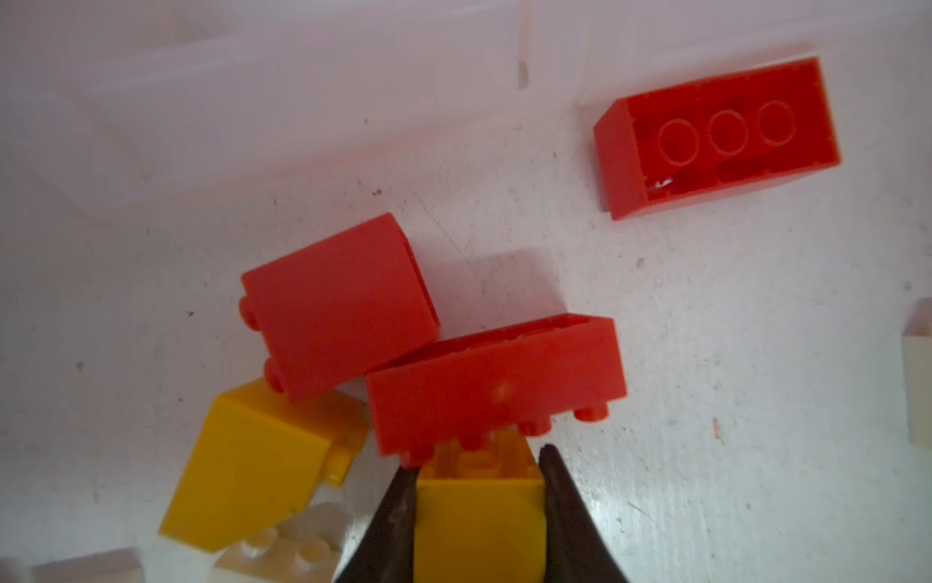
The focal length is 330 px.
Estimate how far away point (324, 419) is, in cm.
8.7
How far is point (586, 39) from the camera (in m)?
0.077
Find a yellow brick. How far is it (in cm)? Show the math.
Position in the image: (479, 526)
Edges: (416, 505), (544, 505)
Apparent size = 544 - 416 = 128 px
Actual size ≈ 2.9 cm
Depth = focal length · actual size / apparent size = 330 · 2.9 / 128 = 7.5 cm
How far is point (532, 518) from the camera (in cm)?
7.5
